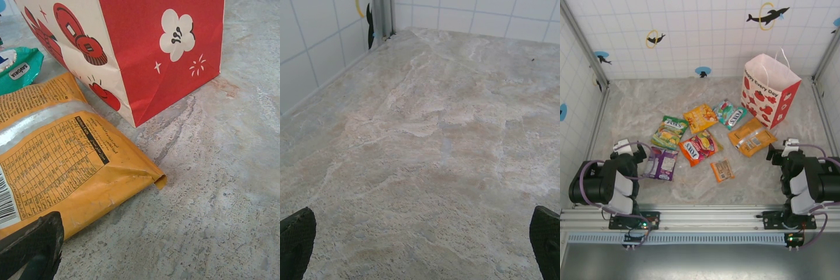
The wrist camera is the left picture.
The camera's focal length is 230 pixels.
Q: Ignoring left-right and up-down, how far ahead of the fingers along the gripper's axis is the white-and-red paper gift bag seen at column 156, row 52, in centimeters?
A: around 10.4 cm
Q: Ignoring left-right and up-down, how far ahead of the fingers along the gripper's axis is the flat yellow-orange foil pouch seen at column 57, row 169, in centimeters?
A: around 3.9 cm
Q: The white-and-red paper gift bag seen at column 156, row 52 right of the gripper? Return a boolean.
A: false
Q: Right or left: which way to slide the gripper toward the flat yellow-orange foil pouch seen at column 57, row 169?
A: left
